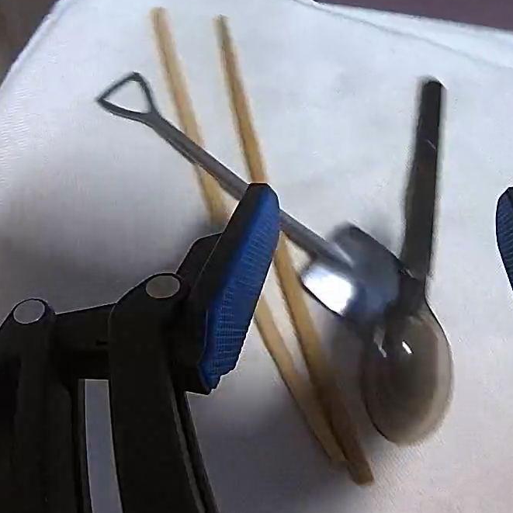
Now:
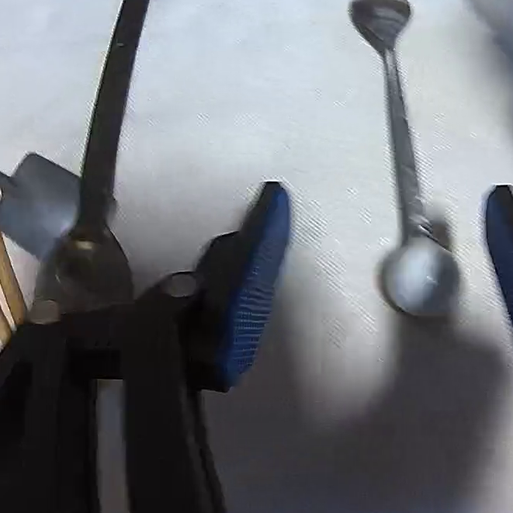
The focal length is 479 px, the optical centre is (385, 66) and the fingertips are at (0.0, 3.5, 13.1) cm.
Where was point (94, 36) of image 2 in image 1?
[393, 122]
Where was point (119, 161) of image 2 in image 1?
[433, 254]
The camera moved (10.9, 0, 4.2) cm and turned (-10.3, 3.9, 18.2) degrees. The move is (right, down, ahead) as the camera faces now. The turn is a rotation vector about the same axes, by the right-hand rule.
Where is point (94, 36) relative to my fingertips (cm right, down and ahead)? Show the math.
Match in image 1: (393, 122)
Lens distortion: too large to triangulate
Depth ≈ 16.9 cm
Right of the camera ≈ -11.9 cm
Down from the camera ≈ -1.3 cm
Offset = (right, down, depth) - fingertips = (-11.9, -1.3, 16.9) - (0.0, 3.5, 13.1) = (-11.9, -4.8, 3.8) cm
Between the fingers? no
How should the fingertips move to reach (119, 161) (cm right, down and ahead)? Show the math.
Match in image 1: (433, 254)
Lens distortion: too large to triangulate
Depth ≈ 14.0 cm
Right of the camera ≈ -8.9 cm
Down from the camera ≈ 3.2 cm
Offset = (right, down, depth) - fingertips = (-8.9, 3.2, 14.0) - (0.0, 3.5, 13.1) = (-8.9, -0.3, 0.9) cm
Between the fingers? no
